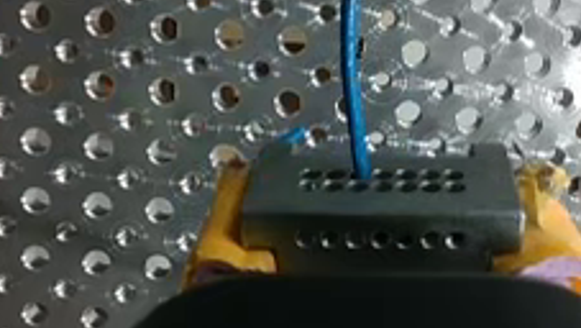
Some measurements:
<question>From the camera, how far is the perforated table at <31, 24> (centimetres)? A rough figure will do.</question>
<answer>26 cm</answer>
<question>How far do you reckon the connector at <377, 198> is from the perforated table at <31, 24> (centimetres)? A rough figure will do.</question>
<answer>18 cm</answer>
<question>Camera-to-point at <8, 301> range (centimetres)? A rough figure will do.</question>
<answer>28 cm</answer>
